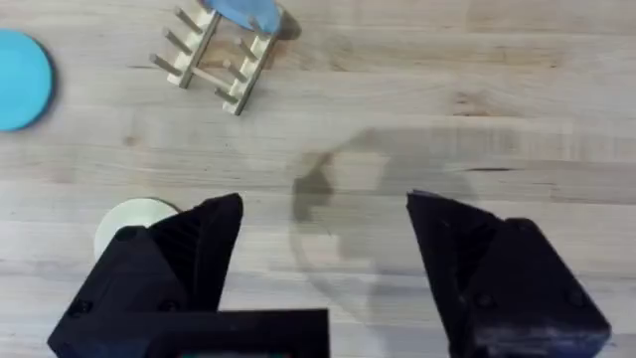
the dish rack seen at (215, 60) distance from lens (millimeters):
410
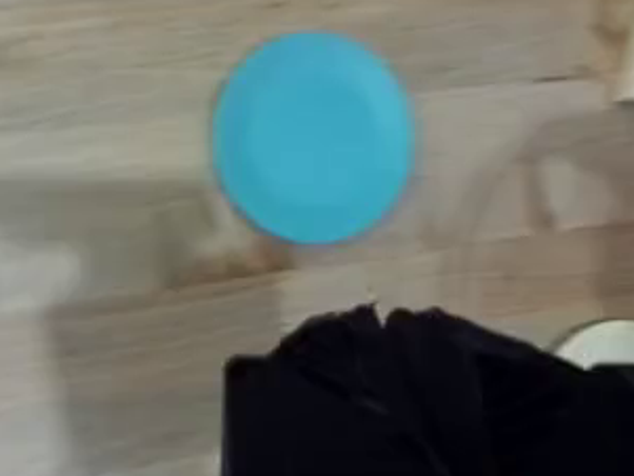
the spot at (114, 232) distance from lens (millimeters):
397
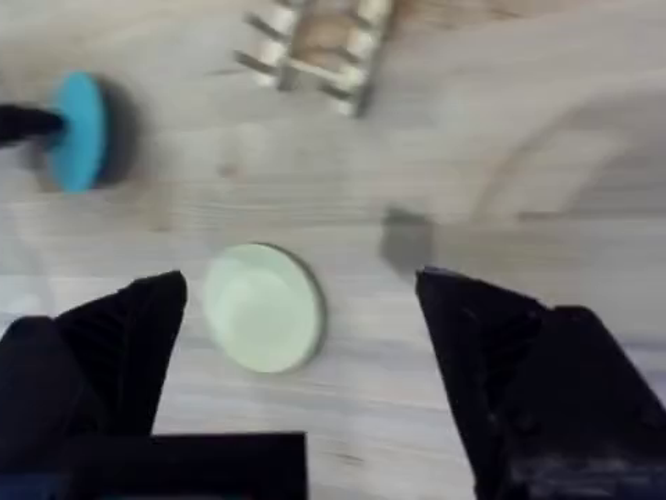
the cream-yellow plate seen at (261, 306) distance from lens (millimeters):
449
